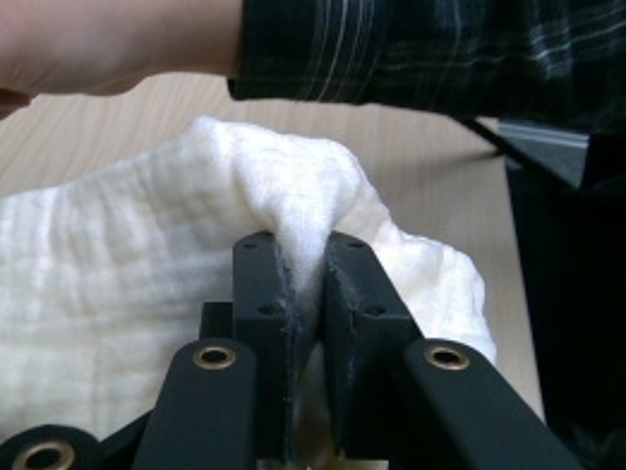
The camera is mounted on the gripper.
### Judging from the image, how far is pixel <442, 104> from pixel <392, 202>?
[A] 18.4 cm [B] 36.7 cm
A

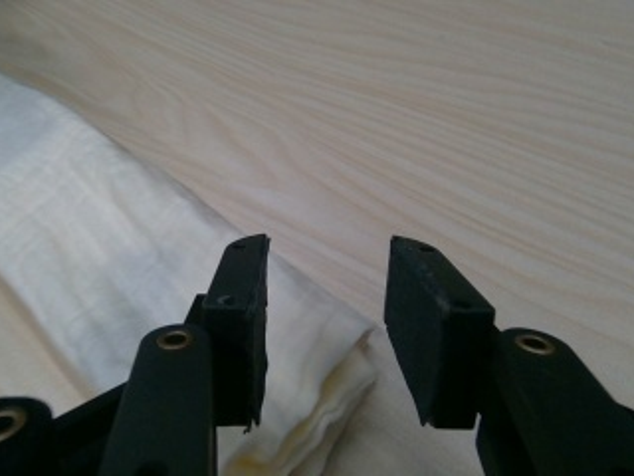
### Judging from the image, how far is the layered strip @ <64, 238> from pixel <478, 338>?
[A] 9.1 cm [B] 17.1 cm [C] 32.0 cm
B

